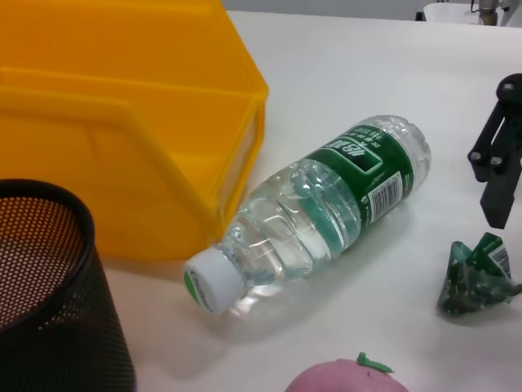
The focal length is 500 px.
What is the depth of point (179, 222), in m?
0.269
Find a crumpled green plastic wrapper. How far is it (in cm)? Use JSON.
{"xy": [473, 278], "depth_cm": 26.3}
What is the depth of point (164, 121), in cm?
37.4
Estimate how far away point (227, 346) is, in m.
0.262
